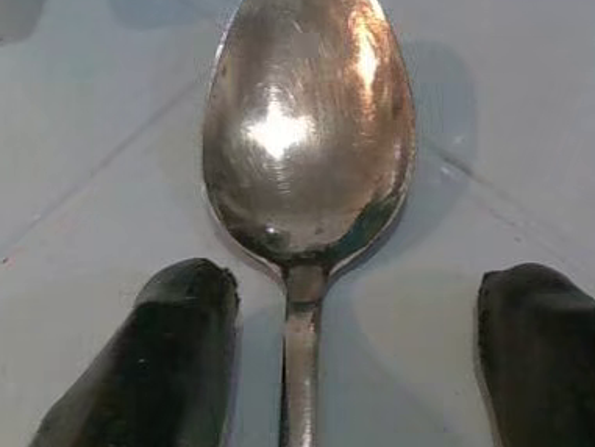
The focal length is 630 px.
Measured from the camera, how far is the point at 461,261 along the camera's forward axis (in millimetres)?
114

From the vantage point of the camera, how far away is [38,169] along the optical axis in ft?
0.469

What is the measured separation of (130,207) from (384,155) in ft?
0.180

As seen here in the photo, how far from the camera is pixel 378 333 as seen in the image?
10.7 cm

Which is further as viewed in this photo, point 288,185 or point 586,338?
point 288,185

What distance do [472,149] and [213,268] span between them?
58mm

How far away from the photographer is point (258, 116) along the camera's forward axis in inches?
4.62

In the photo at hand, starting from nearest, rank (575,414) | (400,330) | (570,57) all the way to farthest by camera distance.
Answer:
(575,414) < (400,330) < (570,57)

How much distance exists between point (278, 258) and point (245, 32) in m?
0.044

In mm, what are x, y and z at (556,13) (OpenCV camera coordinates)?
(59, -48, 145)

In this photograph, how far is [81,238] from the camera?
13.0 cm

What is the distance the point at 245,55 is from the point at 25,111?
0.220 feet

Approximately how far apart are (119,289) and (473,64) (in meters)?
0.089

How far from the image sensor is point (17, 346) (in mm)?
118

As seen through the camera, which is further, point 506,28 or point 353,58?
point 506,28

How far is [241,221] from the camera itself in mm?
113

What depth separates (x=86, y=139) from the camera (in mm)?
146

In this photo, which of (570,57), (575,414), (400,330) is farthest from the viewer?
(570,57)

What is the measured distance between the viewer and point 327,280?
11.0cm

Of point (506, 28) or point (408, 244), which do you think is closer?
point (408, 244)

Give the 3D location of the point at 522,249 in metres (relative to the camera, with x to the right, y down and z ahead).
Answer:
(0.040, 0.005, 0.113)

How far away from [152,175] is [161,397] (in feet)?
0.251

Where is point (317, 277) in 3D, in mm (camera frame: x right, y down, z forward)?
(3, 9, 108)
